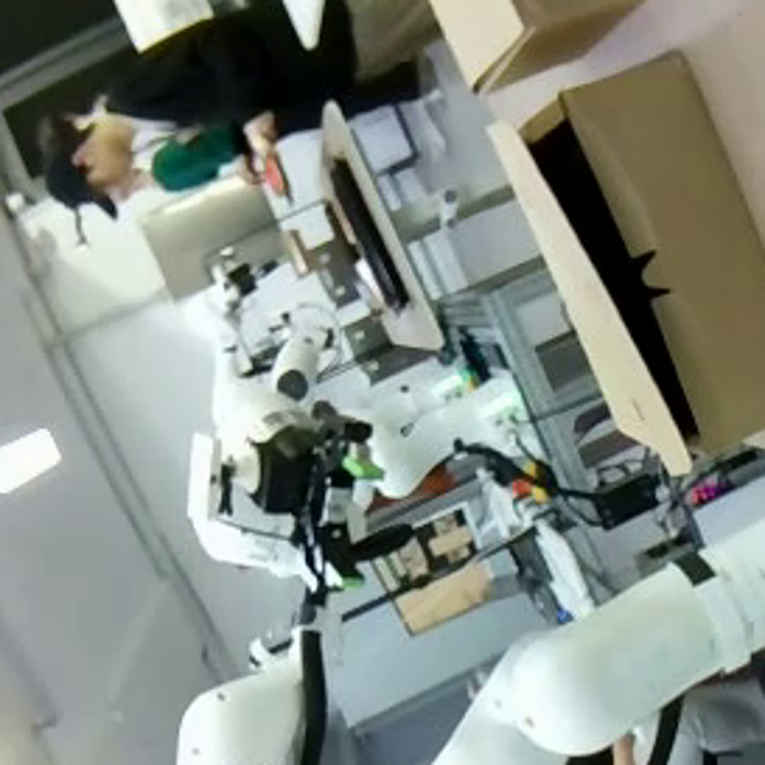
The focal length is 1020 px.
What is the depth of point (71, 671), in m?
3.841
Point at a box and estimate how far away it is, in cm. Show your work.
Pixel: (620, 175)
Edges: (583, 88), (738, 443)
Size in the image = √((738 − 583)² + (443 − 88)²) = 387 px
True size ≈ 23.6 cm
Distance from the camera = focal length × true size / size in the image = 1020 × 23.6 / 387 = 62.2 cm
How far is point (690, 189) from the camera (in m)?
0.585
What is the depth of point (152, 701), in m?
4.486
